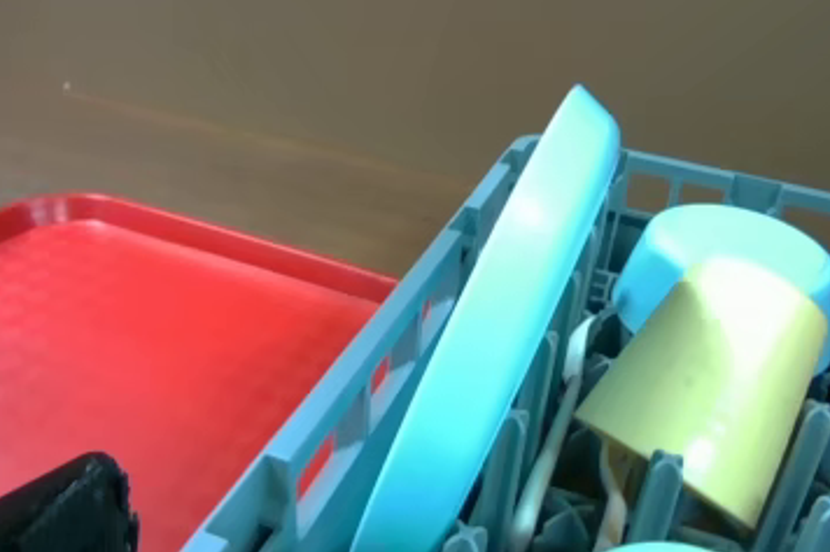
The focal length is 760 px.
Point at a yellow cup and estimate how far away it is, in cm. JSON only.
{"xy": [700, 390], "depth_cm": 26.1}
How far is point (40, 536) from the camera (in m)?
0.077
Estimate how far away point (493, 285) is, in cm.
19.8
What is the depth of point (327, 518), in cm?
24.2
